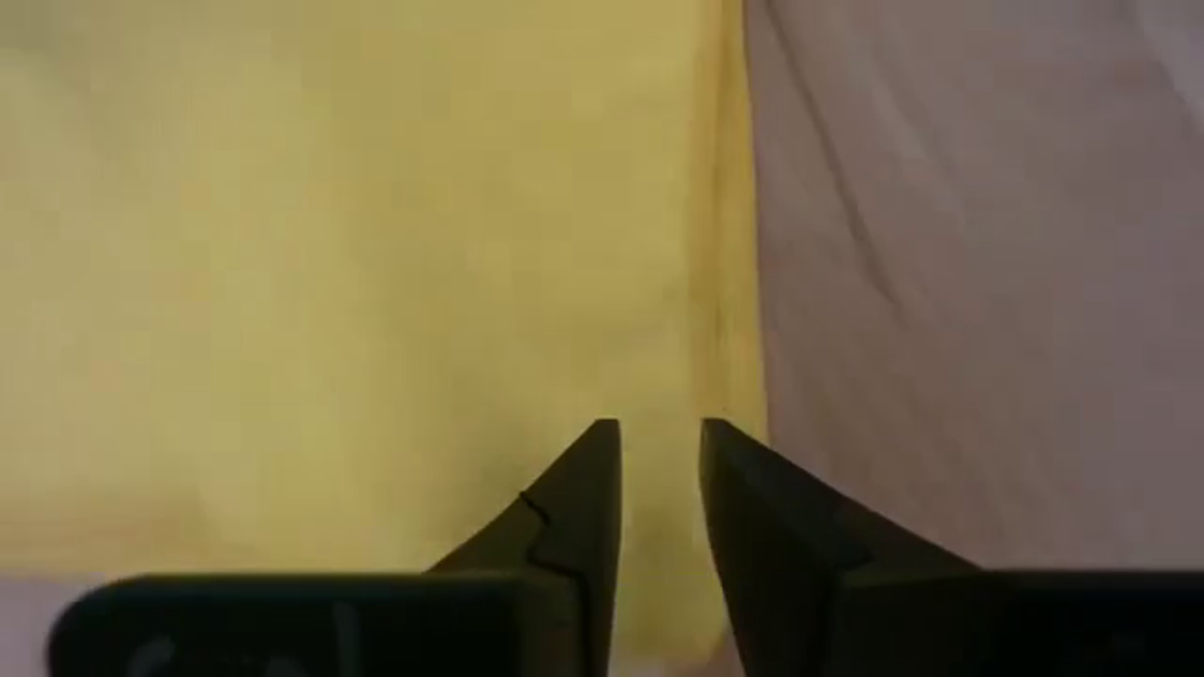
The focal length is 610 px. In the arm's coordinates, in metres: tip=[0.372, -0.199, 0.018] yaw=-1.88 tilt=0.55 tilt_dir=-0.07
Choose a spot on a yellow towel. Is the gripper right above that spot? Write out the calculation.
Yellow towel: pixel (379, 213)
Spot straight below the gripper: (671, 451)
Offset right in the picture ≈ -0.074 m
Offset up in the picture ≈ 0.062 m
Picture right, in the arm's axes = (cos(yaw), sin(yaw)) = (cos(-1.88), sin(-1.88)) = (-0.304, -0.953)
Picture up, in the arm's axes = (-sin(yaw), cos(yaw)) = (0.953, -0.304)
Move = offset right × picture right + offset up × picture up = -0.074 × (-0.304, -0.953) + 0.062 × (0.953, -0.304) = (0.082, 0.052) m
New position = tip + move = (0.372, -0.199) + (0.082, 0.052) = (0.454, -0.147) m
Length of the move = √(0.082² + 0.052²) = 0.097 m
Lined up (within 0.02 m)? 0.097 ≥ 0.02, so no
